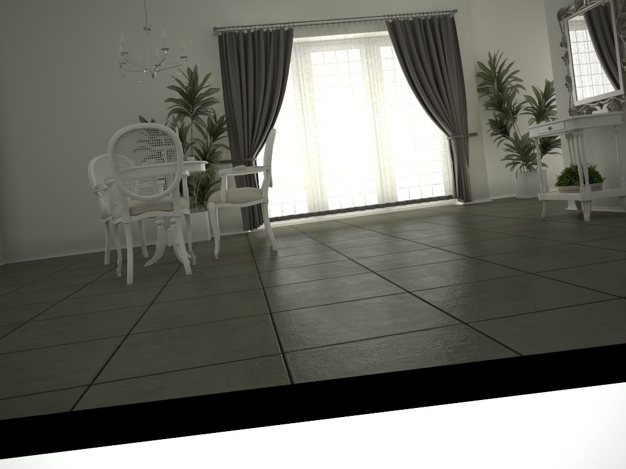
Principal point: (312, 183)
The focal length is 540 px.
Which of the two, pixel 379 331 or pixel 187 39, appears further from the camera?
pixel 187 39

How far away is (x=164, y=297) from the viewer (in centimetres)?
296

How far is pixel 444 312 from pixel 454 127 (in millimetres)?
5612

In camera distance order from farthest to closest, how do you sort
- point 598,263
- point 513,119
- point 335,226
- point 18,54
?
1. point 513,119
2. point 18,54
3. point 335,226
4. point 598,263

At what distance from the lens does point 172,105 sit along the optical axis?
6420 mm

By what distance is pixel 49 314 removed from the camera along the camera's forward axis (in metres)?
2.86

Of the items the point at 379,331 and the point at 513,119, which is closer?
the point at 379,331

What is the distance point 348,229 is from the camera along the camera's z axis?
5.72 m

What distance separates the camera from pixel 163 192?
3681 millimetres

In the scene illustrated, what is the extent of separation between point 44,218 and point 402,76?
5012 millimetres

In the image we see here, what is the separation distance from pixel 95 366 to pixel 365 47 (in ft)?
20.2

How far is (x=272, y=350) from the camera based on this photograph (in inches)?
69.3

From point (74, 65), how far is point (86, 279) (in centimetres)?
369

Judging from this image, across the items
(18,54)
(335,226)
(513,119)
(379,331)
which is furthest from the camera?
(513,119)

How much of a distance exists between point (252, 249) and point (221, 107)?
9.06 ft

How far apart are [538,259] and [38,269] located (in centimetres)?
471

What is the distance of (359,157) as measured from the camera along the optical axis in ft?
23.7

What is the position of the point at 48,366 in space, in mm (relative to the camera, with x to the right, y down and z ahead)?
(-920, 638, 1878)

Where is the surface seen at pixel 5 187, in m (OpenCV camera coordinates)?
(-3.80, 0.05, 6.67)

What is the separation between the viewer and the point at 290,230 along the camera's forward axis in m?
6.56

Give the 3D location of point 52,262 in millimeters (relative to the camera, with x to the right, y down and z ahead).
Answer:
(-2887, 880, 5976)

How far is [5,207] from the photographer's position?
6.67m

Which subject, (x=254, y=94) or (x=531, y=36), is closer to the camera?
(x=254, y=94)
